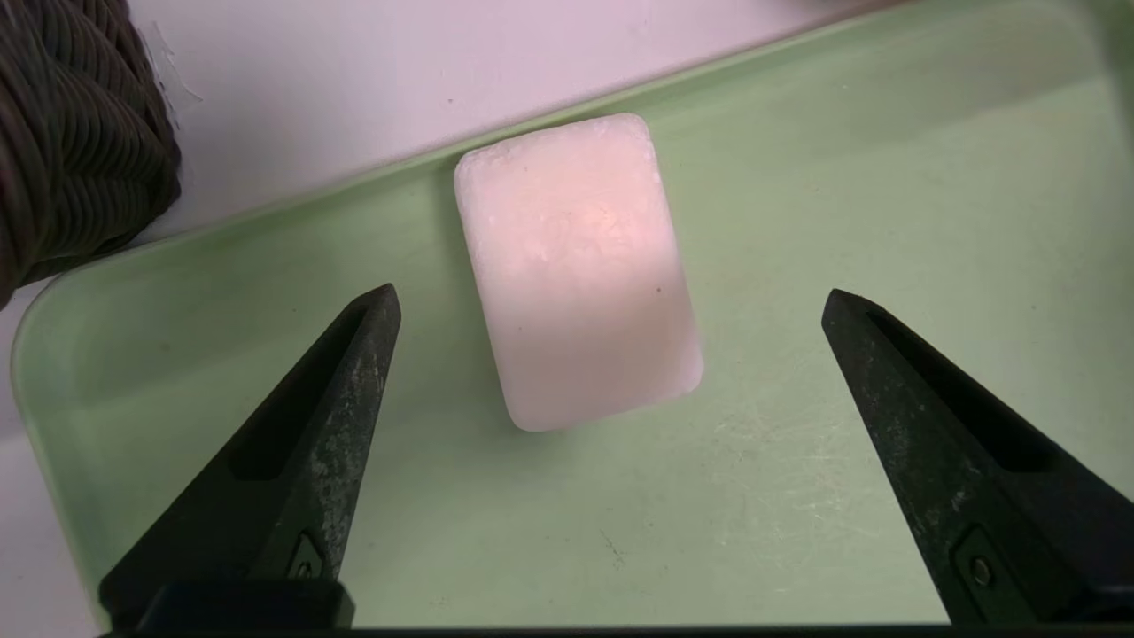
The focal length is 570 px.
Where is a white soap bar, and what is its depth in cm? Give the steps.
Position in the image: (561, 193)
Opposite edges: (544, 130), (612, 414)
Apparent span = sqrt((612 - 544)^2 + (414 - 130)^2) = 292 px
Physical span ≈ 8.5 cm
Distance = focal length * physical span / apparent span = 570 * 8.5 / 292 = 16.6 cm
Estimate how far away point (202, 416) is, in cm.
19.1
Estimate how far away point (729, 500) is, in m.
0.197
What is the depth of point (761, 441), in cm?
19.7
